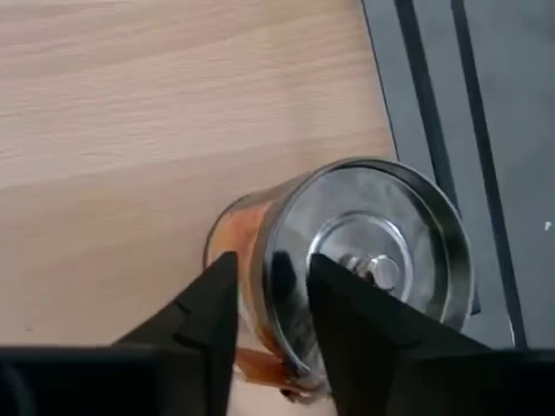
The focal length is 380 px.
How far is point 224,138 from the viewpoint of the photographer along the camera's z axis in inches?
7.39

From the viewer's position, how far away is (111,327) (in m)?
0.164

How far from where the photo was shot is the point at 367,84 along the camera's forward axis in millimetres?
223

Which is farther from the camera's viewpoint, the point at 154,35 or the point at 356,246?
the point at 154,35

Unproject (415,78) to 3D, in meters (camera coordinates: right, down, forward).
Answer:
(0.085, -0.081, 0.240)

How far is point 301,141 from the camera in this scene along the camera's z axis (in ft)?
0.667

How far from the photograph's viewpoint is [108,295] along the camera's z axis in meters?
0.163

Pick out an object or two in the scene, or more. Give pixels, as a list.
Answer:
- orange label (251, 231)

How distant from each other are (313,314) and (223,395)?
0.032 metres

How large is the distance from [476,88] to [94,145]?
0.246 meters

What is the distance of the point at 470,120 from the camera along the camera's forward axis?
0.851 ft

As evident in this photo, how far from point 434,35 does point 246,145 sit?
0.507ft

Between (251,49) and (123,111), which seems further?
(251,49)

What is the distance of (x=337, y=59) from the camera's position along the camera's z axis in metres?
0.216

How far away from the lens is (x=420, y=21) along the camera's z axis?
248 mm

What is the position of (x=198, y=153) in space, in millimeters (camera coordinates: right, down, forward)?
(-39, -27, 182)

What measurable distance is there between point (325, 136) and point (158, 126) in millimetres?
90

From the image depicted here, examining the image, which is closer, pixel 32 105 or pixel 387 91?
pixel 32 105
